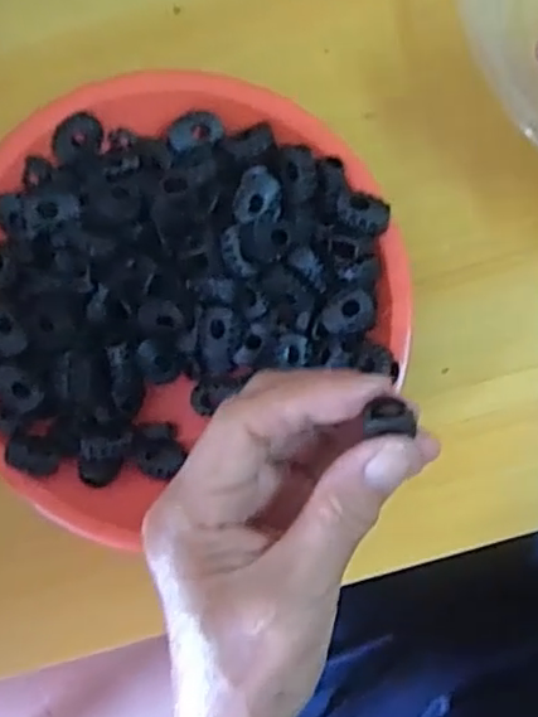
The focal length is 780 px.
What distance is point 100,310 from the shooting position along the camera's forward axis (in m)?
0.334

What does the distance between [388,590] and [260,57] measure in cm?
29.9

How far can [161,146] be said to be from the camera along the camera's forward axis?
0.342 m

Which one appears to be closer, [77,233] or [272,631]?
[272,631]

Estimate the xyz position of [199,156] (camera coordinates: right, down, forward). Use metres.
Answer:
(-0.027, -0.082, 0.336)

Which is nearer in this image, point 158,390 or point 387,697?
point 158,390

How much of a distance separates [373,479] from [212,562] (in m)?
0.056

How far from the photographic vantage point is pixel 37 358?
34.7 centimetres

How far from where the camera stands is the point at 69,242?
1.110 feet

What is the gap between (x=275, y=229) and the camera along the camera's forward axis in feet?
1.076

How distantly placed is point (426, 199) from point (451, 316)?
0.052 meters

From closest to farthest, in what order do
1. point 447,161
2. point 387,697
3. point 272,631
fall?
point 272,631 → point 447,161 → point 387,697

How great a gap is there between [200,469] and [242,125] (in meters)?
0.161

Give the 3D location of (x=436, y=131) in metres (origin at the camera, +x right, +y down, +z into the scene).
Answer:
(0.073, -0.097, 0.337)

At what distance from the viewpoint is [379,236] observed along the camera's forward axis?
0.323 meters

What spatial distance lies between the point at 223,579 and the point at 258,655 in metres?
0.026

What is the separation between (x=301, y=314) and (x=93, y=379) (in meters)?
0.091

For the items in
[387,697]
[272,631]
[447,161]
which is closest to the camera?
[272,631]

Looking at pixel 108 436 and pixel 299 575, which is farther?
pixel 108 436

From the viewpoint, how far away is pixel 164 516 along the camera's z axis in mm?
247

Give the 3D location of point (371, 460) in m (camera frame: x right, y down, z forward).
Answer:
(0.032, 0.032, 0.238)

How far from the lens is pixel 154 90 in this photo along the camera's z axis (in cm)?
34.7

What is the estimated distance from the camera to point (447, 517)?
0.349 m
